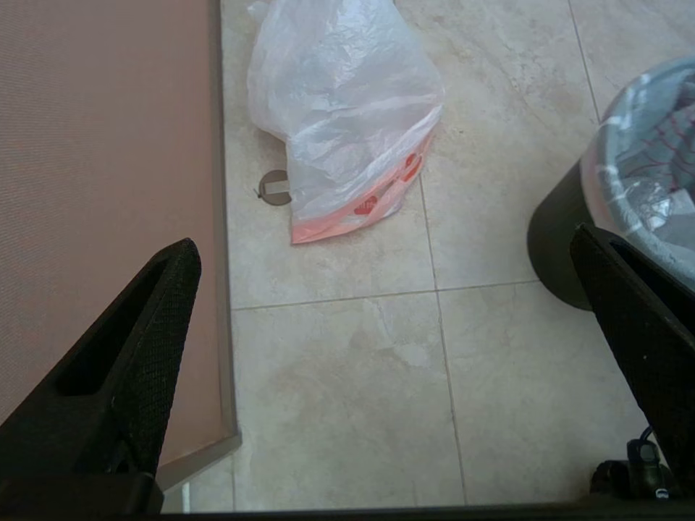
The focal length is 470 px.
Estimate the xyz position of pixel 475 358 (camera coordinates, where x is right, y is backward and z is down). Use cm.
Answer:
(17.8, -66.4, 13.8)

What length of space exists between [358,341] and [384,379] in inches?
2.45

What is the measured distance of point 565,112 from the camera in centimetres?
77.9

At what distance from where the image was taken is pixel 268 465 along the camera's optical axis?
0.61m

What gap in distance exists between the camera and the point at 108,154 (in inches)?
17.25

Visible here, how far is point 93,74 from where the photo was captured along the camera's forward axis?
444mm

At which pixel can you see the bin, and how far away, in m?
(554,247), 0.619 m

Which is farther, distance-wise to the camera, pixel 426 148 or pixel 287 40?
pixel 426 148

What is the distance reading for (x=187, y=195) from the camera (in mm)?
555

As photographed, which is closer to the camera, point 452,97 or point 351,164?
point 351,164

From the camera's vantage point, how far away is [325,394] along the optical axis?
2.096 ft

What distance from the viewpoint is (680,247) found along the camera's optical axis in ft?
1.52

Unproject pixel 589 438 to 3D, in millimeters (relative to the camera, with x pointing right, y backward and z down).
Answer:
(330, -639, 243)

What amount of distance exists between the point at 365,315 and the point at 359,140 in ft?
0.81

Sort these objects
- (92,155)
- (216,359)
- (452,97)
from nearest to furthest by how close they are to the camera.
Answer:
(92,155) → (216,359) → (452,97)

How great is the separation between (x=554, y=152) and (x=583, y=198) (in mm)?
279

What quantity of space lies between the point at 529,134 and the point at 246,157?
45.3cm

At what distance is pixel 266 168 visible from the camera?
28.39 inches
